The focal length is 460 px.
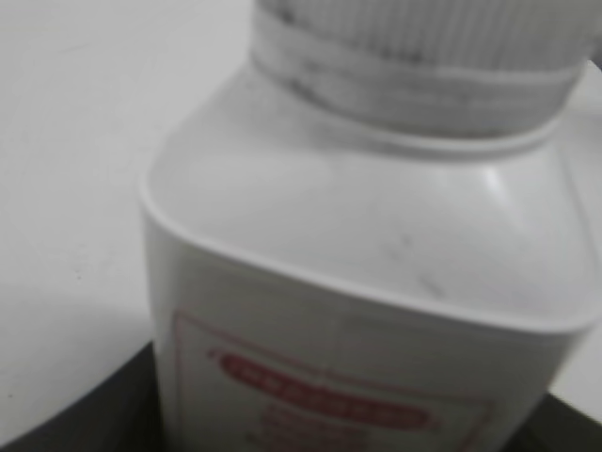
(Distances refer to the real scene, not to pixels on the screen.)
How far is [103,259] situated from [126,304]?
2.3 centimetres

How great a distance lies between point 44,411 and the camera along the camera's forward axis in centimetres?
13.9

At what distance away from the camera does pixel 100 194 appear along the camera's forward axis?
0.205m

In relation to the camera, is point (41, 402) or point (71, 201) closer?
point (41, 402)

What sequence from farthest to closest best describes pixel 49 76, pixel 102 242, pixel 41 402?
pixel 49 76
pixel 102 242
pixel 41 402

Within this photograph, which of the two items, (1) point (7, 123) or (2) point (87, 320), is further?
(1) point (7, 123)

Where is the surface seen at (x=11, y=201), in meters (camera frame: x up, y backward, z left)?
(0.005, -0.193, 0.121)

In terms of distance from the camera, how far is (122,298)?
17.1 cm

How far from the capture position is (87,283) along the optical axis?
17.3cm

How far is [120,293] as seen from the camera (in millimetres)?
173

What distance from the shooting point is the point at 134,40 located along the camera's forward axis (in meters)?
0.308

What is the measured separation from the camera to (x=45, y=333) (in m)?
0.157

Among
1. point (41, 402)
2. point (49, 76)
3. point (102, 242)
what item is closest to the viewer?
point (41, 402)

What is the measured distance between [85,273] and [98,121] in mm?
99

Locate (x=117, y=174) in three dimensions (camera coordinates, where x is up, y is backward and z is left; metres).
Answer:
(0.018, -0.216, 0.087)

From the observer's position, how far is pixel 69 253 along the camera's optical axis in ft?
0.593

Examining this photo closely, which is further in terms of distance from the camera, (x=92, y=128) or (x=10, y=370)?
(x=92, y=128)

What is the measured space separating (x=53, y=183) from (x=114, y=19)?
6.67 inches

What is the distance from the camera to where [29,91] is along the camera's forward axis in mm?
247

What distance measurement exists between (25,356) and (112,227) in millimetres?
60

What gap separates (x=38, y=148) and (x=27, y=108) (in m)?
0.034

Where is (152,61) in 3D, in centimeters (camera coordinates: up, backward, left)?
(9.6, -29.5, 9.6)

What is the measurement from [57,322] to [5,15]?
9.25 inches
